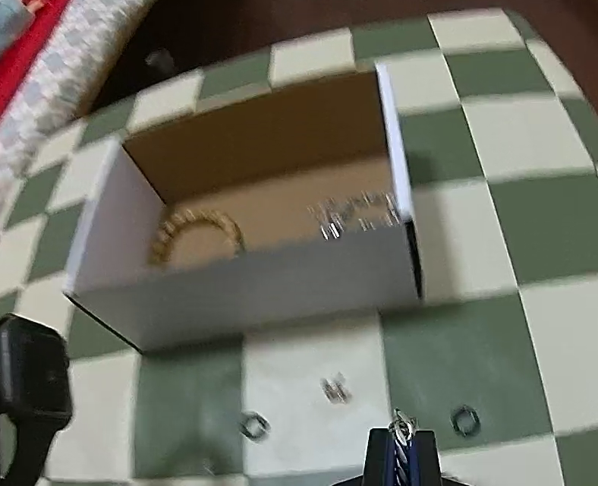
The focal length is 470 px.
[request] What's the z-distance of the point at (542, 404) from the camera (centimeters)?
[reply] Approximately 19 cm.
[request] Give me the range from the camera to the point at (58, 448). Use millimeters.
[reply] It's 258 mm away.
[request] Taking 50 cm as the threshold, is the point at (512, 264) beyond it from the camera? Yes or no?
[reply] No
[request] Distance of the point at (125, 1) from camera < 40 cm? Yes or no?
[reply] No
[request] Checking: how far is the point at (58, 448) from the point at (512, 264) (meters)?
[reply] Estimated: 0.30 m.
